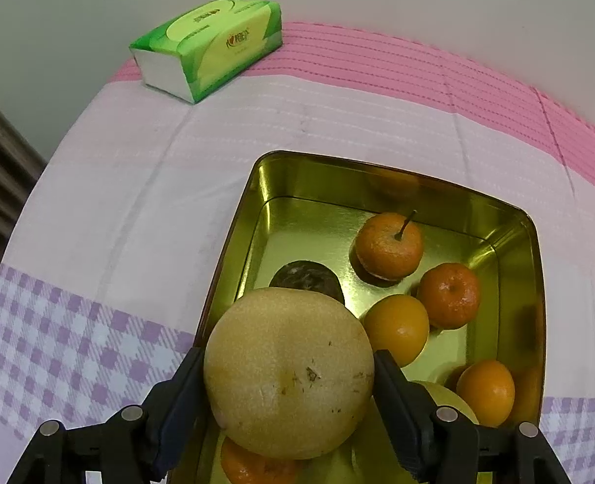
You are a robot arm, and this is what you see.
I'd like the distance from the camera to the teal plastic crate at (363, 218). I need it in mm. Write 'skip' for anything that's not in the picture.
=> skip
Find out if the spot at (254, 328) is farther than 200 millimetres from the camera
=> No.
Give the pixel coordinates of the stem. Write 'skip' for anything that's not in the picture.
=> (400, 232)
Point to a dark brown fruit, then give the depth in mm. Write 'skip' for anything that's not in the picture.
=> (304, 279), 151 millimetres
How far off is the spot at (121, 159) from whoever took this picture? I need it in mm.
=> 223
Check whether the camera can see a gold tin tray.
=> Yes.
